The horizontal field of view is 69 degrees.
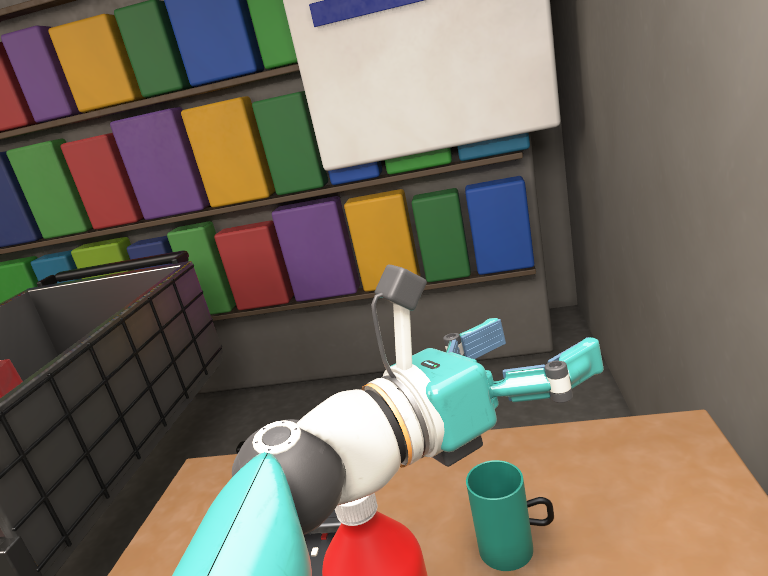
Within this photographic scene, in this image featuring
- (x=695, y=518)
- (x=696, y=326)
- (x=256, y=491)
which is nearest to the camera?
(x=256, y=491)

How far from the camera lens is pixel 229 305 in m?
2.628

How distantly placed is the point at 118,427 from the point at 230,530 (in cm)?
148.3

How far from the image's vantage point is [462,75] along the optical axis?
207.2 cm

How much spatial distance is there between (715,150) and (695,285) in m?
0.335

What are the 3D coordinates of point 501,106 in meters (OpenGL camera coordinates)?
(0.445, 0.687, -2.096)

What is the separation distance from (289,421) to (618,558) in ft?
1.664

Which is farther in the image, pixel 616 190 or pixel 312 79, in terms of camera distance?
pixel 312 79

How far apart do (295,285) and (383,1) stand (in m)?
1.224

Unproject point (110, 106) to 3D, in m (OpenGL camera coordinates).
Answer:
(-1.168, 0.775, -2.366)

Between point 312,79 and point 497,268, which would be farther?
point 497,268

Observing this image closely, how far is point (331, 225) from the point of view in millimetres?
2409

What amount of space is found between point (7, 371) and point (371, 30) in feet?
5.631

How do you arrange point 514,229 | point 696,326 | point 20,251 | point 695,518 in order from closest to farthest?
point 695,518, point 696,326, point 514,229, point 20,251

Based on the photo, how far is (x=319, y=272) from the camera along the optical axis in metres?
2.500

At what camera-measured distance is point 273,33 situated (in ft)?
7.034

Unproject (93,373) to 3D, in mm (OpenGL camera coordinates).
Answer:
(-791, -233, -1508)

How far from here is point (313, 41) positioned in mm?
2091

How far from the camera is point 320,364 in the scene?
110.18 inches

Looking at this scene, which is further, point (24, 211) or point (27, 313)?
point (24, 211)

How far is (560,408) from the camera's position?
2219 millimetres

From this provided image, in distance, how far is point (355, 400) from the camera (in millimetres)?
365

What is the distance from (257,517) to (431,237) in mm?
2130
